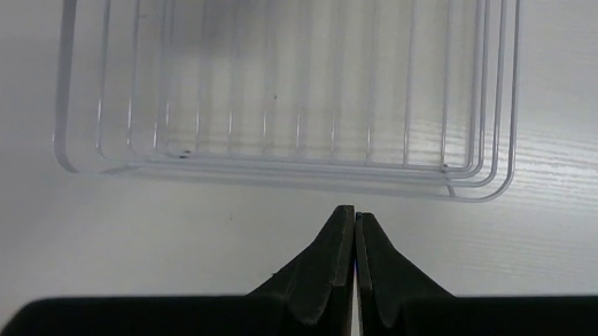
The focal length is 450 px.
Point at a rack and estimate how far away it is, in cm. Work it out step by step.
Position in the image: (349, 69)
Endpoints: (62, 26), (516, 38)
Span in pixels = sqrt((516 - 62)^2 + (38 - 26)^2) = 454 px
Real span: about 42.5 cm
Depth = focal length * real span / span in pixels = 450 * 42.5 / 454 = 42.1 cm
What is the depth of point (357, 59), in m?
0.392
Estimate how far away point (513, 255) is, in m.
0.367
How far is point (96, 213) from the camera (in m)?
0.425
